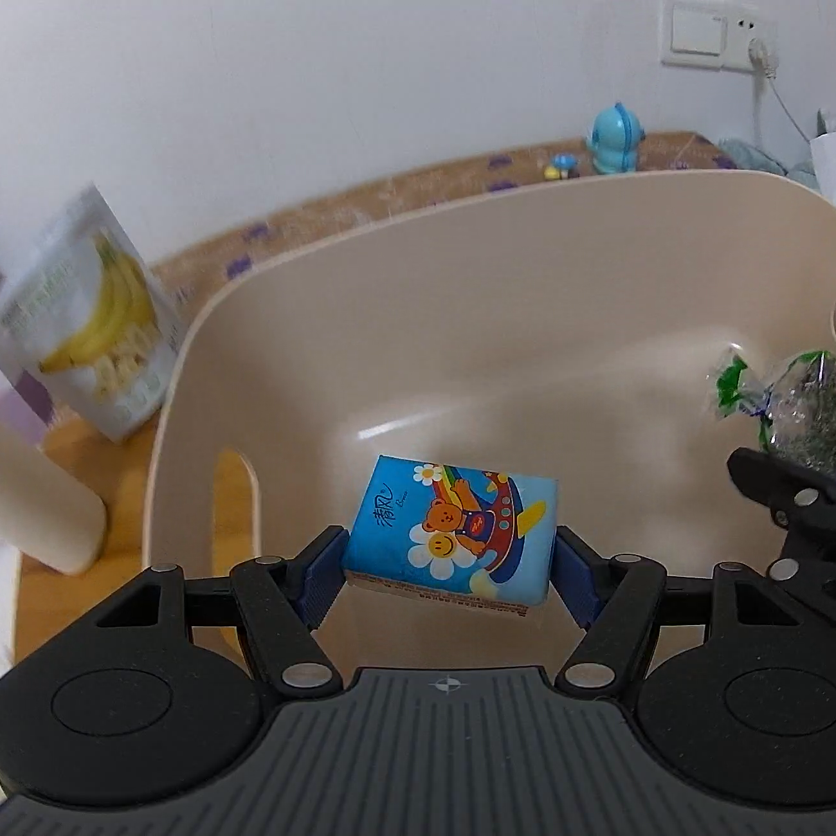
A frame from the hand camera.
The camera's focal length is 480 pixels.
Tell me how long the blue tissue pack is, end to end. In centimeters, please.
Around 5.7 cm
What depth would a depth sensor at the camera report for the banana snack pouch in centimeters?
Around 24.7 cm
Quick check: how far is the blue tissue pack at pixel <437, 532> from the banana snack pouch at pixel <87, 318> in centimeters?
Around 28.0 cm
